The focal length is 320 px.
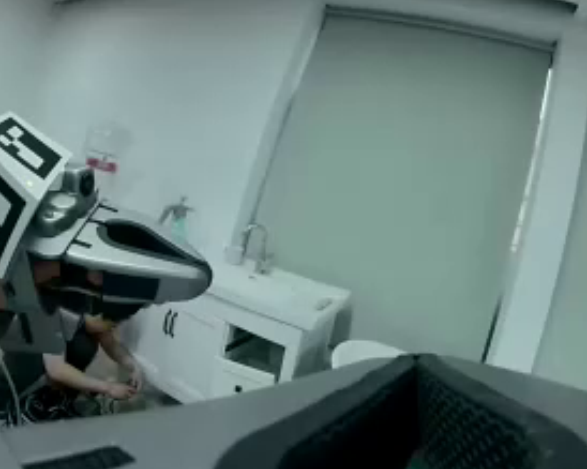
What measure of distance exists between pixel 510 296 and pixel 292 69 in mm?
1813

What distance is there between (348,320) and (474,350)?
718 mm

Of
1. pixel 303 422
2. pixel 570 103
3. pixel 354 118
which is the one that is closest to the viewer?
pixel 303 422

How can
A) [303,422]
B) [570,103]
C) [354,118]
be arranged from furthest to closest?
1. [354,118]
2. [570,103]
3. [303,422]

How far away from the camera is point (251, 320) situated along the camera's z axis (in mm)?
1367

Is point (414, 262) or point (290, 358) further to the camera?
point (414, 262)

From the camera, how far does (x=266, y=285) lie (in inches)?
63.14

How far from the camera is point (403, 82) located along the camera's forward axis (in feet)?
5.509

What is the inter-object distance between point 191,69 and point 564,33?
2413mm

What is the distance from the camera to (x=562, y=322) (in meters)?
1.278

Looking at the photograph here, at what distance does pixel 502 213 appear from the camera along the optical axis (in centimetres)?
143.7

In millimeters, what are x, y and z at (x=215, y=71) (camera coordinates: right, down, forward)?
(-573, -1047, 2109)

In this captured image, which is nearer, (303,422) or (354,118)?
(303,422)

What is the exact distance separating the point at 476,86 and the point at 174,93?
2.013 meters

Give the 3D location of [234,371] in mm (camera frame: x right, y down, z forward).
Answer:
(-264, 562, 1392)

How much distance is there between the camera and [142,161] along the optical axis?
235.0 centimetres

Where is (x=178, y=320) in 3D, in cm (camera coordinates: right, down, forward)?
(-52.6, 38.2, 154.6)

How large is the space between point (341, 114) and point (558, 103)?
1.239 metres

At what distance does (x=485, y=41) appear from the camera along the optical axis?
4.774 feet

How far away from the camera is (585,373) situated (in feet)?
3.959

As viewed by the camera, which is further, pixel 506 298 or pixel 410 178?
pixel 410 178

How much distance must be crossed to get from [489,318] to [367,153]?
1145 millimetres

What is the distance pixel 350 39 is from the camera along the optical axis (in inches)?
72.34
